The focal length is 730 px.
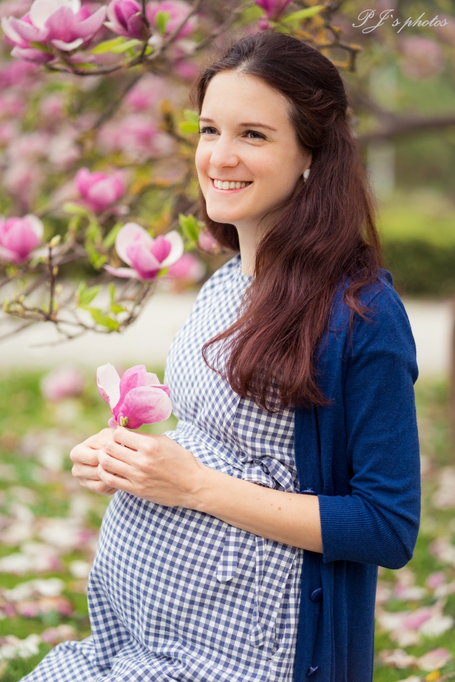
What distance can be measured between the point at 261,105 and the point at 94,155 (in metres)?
1.76

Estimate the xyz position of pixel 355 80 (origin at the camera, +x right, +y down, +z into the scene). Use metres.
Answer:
(0.70, -1.43, 4.00)

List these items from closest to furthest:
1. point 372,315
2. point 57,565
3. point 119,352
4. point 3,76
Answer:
1. point 372,315
2. point 57,565
3. point 3,76
4. point 119,352

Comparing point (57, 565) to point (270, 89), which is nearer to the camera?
point (270, 89)

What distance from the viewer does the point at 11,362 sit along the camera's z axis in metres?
6.64

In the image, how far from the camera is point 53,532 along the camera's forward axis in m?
3.15

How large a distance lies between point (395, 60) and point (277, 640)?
149 inches

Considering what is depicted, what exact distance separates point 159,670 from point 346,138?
1.12 meters

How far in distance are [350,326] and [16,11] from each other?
2.40 meters

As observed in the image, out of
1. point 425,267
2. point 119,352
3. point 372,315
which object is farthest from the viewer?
point 425,267

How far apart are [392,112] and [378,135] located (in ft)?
1.91

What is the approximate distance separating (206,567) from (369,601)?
37 centimetres

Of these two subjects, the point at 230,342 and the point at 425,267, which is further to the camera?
the point at 425,267

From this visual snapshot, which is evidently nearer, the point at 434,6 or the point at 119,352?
the point at 434,6

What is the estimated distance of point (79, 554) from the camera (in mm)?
3018

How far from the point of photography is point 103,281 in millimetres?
2277

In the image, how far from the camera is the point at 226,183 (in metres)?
1.49

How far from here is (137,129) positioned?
3365 mm

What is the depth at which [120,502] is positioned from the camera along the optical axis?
1.54m

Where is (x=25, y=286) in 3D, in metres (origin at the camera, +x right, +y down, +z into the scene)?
(-0.56, -0.15, 2.01)

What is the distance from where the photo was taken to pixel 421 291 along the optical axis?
37.8 ft

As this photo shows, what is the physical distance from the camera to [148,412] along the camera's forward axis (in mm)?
1305

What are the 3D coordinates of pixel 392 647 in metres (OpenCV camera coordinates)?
(0.52, 0.96, 2.28)
